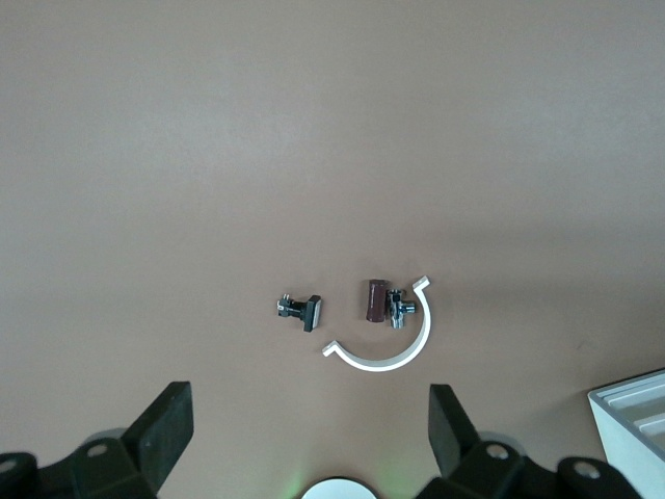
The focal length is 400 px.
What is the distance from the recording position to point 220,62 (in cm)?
57.2

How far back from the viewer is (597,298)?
2.011ft

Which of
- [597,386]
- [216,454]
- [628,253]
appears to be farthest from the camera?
[216,454]

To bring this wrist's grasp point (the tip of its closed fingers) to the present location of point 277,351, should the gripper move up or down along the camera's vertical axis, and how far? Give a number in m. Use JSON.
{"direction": "down", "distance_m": 0.096}

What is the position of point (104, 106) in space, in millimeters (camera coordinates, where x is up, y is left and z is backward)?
(218, 342, -591)

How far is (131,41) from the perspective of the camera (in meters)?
0.572

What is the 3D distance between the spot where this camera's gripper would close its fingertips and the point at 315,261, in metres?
0.460

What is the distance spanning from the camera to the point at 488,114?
1.868 ft

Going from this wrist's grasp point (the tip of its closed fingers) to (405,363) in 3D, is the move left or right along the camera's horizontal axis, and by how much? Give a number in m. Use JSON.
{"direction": "right", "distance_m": 0.118}

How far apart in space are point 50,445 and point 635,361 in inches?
39.11

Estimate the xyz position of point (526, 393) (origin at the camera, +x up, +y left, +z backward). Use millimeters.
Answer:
(-226, -308, -648)

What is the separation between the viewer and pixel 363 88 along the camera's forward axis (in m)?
0.570

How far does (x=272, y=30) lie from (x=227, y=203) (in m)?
0.253

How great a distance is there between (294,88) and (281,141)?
3.01 inches

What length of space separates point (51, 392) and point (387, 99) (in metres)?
0.734

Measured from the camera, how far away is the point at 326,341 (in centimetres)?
64.5

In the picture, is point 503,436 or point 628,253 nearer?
point 628,253

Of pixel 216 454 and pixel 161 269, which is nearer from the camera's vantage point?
pixel 161 269

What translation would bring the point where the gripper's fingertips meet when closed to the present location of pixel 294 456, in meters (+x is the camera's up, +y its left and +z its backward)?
(-0.286, 0.060, -0.523)

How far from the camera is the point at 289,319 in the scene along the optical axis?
64.1 centimetres

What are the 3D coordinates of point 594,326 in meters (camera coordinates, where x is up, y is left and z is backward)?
(-0.114, -0.403, -0.621)

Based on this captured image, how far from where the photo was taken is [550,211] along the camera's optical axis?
59.1cm

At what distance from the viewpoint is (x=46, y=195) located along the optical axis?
2.037 feet

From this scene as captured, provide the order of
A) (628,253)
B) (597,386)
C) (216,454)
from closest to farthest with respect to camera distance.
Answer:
(628,253)
(597,386)
(216,454)

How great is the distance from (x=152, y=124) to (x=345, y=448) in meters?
0.602

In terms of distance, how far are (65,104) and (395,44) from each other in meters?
0.490

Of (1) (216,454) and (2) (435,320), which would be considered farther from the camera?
(1) (216,454)
